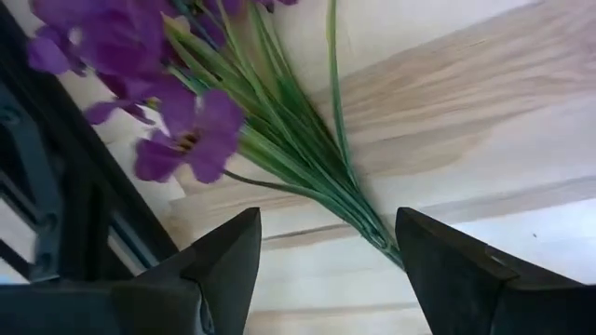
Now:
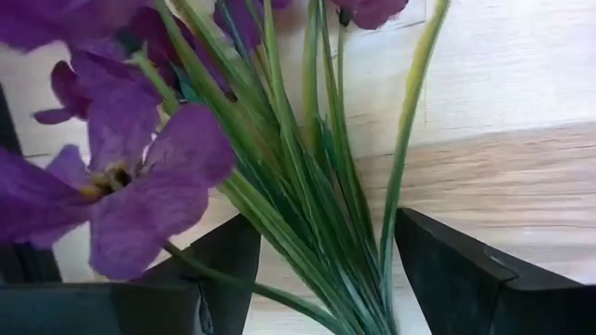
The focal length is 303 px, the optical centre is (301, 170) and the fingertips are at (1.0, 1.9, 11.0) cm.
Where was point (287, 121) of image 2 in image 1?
[258, 85]
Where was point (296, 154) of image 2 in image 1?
[271, 105]
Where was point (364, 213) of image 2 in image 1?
[325, 131]
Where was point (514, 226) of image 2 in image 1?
[435, 115]
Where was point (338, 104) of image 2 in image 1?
[285, 63]
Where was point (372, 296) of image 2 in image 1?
[344, 183]
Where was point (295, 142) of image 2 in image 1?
[267, 97]
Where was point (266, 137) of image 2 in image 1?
[248, 98]
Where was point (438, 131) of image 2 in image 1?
[363, 60]
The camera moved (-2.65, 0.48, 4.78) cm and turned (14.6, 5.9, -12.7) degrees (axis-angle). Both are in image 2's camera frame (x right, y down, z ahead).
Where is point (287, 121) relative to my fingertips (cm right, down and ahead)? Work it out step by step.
Same point in image 1: (258, 85)
Lens distortion: small
Corrected for the turn = (258, 85) rotated by (-14.6, -5.9, 12.7) degrees = (239, 153)
Parallax in x = 239 - 287 = -48 px
Pixels from centre = 239 - 301 = -62 px
Depth = (focal length * move right - pixels from centre * move ahead) / parallax = (303 * (-2.65) - (-62) * 4.78) / (-48) = (-802.95 - (-296.36)) / (-48) = -506.59 / (-48) = 10.6 cm
Right of the camera = (x - centre x) * depth / focal length = (287 - 301) * 10.6 / 303 = -0.5 cm
Down from the camera = (y - centre y) * depth / focal length = (121 - 170) * 10.6 / 303 = -1.7 cm
From the fingertips = (right, down, depth) - fingertips = (-0.5, -1.7, 10.6) - (1.0, 1.9, 11.0) = (-1.5, -3.6, -0.4) cm
Between the fingers? no
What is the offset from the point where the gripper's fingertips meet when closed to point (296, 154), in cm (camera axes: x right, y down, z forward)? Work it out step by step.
Same point in image 1: (271, 105)
Lens distortion: small
Corrected for the turn = (271, 105) rotated by (-14.6, -5.9, 12.7) degrees = (247, 174)
Parallax in x = 247 - 296 = -49 px
Pixels from centre = 247 - 301 = -54 px
Depth = (focal length * move right - pixels from centre * move ahead) / parallax = (303 * (-2.65) - (-54) * 4.78) / (-49) = (-802.95 - (-258.12)) / (-49) = -544.83 / (-49) = 11.1 cm
Right of the camera = (x - centre x) * depth / focal length = (296 - 301) * 11.1 / 303 = -0.2 cm
Down from the camera = (y - centre y) * depth / focal length = (154 - 170) * 11.1 / 303 = -0.6 cm
From the fingertips = (right, down, depth) - fingertips = (-0.2, -0.6, 11.1) - (1.0, 1.9, 11.0) = (-1.2, -2.5, 0.1) cm
Between the fingers? no
